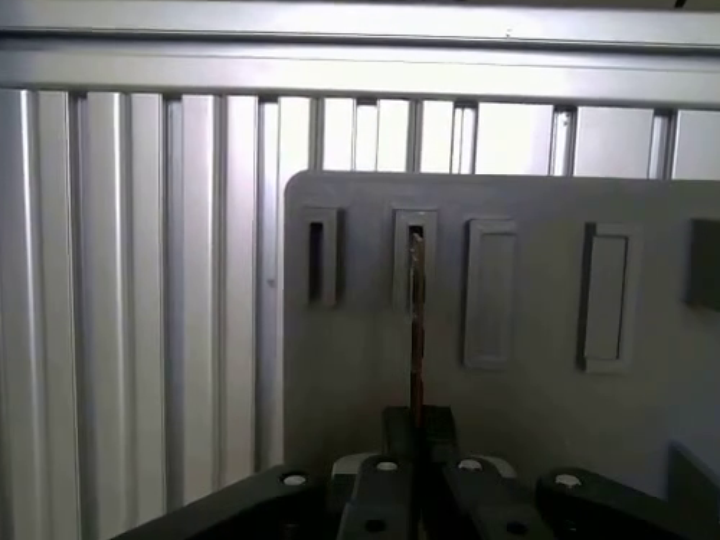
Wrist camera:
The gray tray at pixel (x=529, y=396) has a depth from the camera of 22.9 cm.
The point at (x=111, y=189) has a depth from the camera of 23.8 cm.
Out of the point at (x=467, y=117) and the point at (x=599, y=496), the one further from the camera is the point at (x=467, y=117).
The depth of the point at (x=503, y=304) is 21.9 cm.
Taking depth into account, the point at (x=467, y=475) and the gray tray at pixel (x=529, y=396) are 12.1 cm apart.
